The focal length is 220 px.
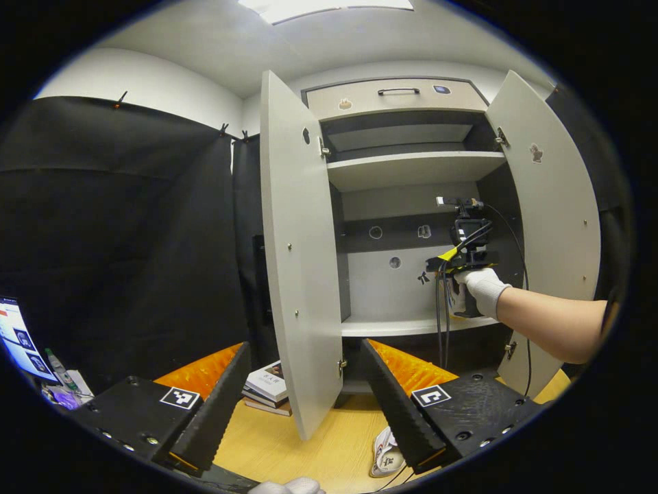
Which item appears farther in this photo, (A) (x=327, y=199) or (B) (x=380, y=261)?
(B) (x=380, y=261)

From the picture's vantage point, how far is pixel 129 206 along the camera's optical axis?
528 millimetres

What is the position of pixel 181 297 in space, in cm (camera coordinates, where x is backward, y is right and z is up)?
(-71.8, -59.1, -23.2)

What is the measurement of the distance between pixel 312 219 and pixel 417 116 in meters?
0.451

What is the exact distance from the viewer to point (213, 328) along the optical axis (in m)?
0.836

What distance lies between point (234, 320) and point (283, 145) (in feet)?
3.211

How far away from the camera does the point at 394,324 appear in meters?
0.524

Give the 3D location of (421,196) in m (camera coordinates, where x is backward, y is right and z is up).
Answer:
(-0.688, 0.319, 0.196)

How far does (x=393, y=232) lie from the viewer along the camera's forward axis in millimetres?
721

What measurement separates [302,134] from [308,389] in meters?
0.507

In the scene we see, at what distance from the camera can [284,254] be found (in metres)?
0.261

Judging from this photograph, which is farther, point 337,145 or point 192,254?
point 192,254

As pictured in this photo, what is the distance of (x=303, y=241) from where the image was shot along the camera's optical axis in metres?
0.320

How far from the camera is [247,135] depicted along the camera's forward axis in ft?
3.455

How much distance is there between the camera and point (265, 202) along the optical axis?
0.798 ft

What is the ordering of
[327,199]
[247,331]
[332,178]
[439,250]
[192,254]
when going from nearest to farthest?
[327,199] → [332,178] → [439,250] → [192,254] → [247,331]

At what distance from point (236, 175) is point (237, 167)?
51 millimetres
